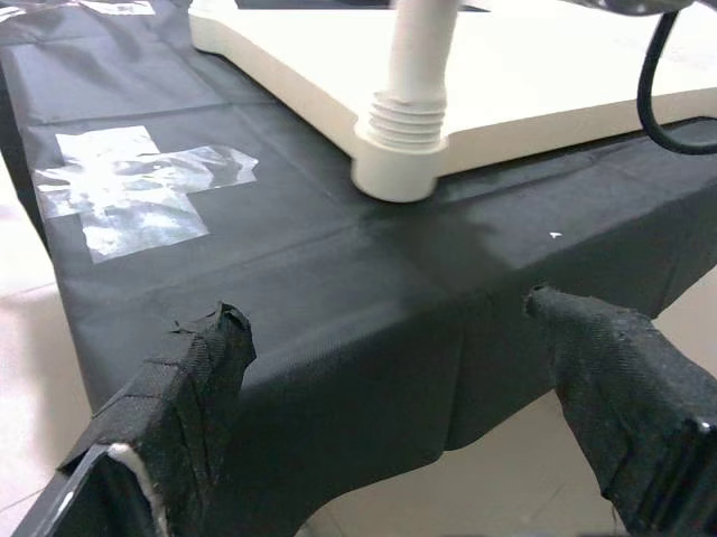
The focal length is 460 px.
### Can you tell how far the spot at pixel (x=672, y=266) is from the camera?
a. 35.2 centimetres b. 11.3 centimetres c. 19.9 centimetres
a. 35.2 centimetres

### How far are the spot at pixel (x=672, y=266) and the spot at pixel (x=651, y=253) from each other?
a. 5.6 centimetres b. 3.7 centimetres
a. 5.6 centimetres

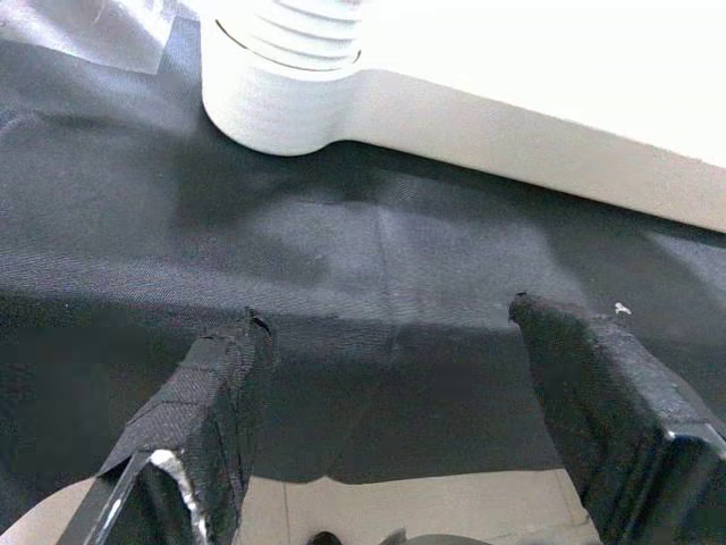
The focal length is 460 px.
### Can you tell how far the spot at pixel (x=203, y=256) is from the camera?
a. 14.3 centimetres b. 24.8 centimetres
a. 14.3 centimetres

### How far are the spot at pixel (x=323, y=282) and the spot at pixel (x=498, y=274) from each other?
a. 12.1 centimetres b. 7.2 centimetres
b. 7.2 centimetres

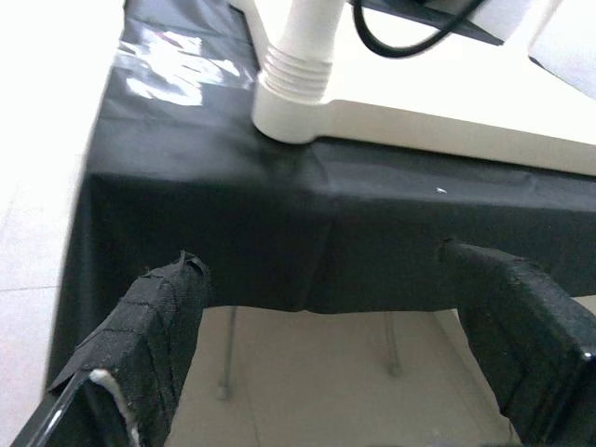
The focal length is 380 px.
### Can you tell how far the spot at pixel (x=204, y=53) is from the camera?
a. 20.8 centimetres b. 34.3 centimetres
b. 34.3 centimetres

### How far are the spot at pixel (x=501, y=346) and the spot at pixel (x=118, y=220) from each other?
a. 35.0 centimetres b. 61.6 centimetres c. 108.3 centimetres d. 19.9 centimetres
d. 19.9 centimetres

